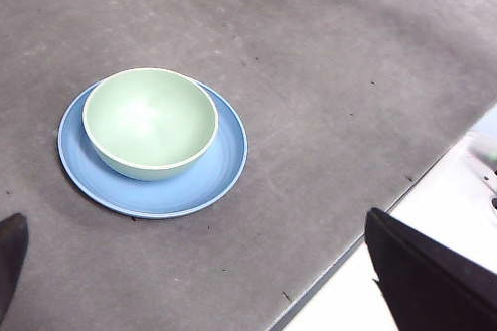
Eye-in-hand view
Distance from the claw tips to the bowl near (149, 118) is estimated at 41 cm.
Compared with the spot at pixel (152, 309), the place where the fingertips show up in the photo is higher.
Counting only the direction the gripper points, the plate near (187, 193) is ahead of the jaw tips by 30 cm.
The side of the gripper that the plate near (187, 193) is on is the left.
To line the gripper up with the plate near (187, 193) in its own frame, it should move 1 cm left and 17 cm down.
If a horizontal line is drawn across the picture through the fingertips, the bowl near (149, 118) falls above it.
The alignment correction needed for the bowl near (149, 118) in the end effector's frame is 6 cm left and 12 cm down.
